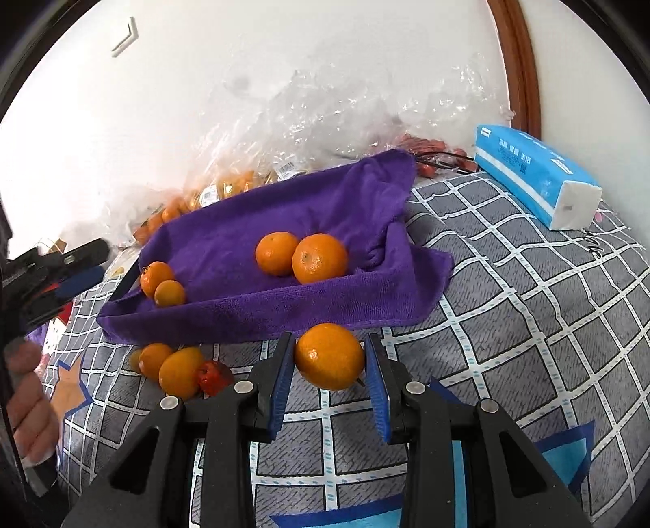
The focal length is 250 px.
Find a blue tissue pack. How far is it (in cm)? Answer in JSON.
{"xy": [511, 149], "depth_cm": 18.4}
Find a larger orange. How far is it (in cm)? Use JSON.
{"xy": [274, 252], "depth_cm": 19.8}
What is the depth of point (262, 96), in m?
0.37
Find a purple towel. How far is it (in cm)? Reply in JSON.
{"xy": [396, 281], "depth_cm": 13.9}
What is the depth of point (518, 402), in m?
0.09
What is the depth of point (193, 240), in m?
0.33
